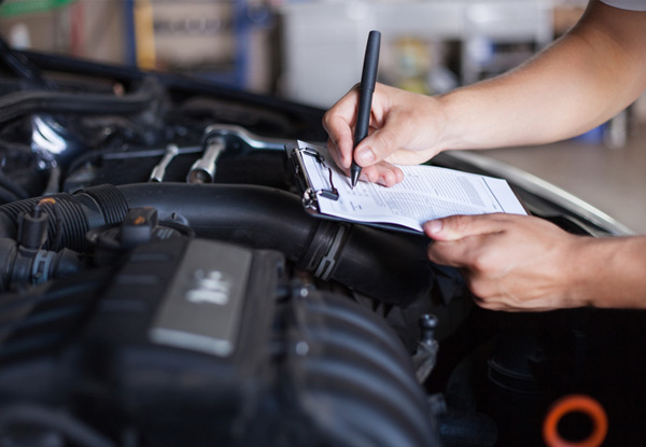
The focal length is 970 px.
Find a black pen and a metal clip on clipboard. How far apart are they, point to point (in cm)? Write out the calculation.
Black pen: pixel (365, 97), depth ≈ 96.0 cm
Metal clip on clipboard: pixel (307, 181), depth ≈ 89.8 cm
Offset in the image plane ≈ 10.2 cm
Depth offset = 96.0 - 89.8 = 6.2 cm
Straight-line distance = √(offset in the image plane² + depth offset²) = √(10.2² + 6.2²) = 11.9 cm
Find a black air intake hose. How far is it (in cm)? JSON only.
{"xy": [297, 235], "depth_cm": 90.8}
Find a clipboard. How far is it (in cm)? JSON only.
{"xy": [395, 199], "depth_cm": 91.6}
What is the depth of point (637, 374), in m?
0.881
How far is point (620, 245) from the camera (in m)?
0.842
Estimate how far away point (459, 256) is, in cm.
83.1
